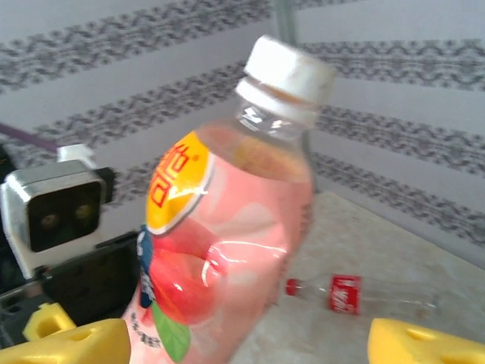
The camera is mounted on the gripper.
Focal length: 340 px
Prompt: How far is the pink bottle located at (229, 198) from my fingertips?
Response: Approximately 49 mm

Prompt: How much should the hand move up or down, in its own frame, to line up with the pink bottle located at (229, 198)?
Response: Up 23 mm

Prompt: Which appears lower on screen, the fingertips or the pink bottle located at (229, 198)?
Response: The fingertips

